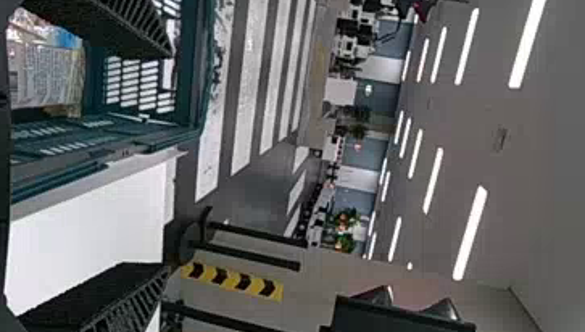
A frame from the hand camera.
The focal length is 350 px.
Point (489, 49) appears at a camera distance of 479 cm.
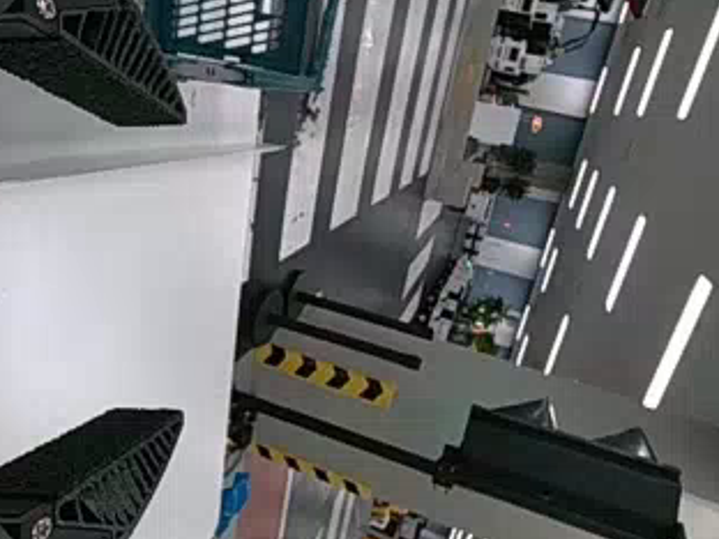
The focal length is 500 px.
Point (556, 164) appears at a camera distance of 1470 cm.
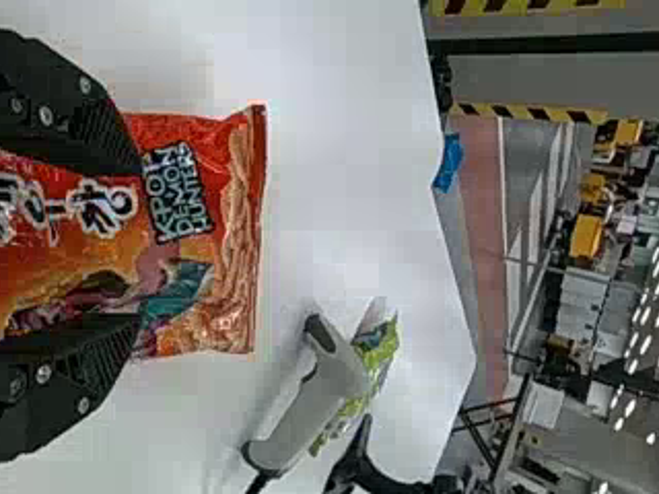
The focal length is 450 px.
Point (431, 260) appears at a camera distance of 93 cm.
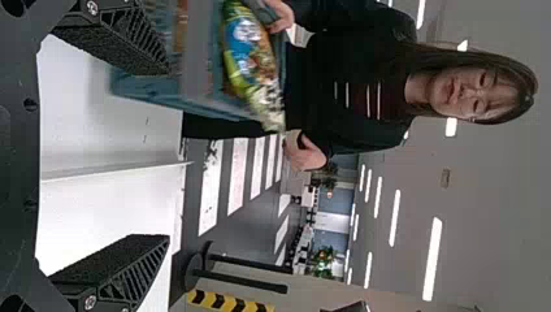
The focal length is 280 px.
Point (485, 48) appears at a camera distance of 319 cm.
